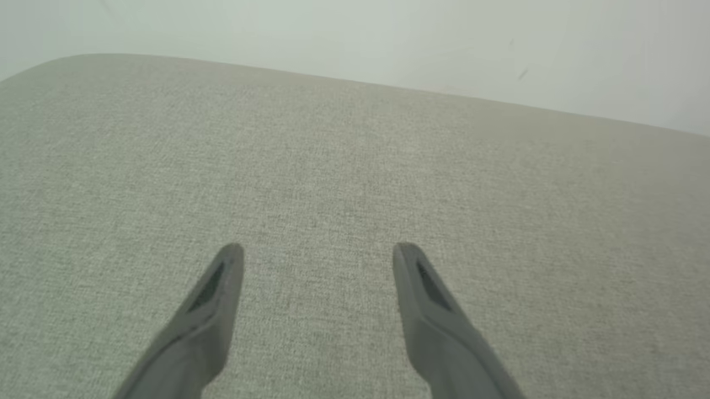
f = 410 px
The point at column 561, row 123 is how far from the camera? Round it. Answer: 43 cm
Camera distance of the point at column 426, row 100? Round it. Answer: 41 cm
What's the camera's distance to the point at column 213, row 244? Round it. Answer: 21 cm
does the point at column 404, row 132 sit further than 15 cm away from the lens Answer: yes
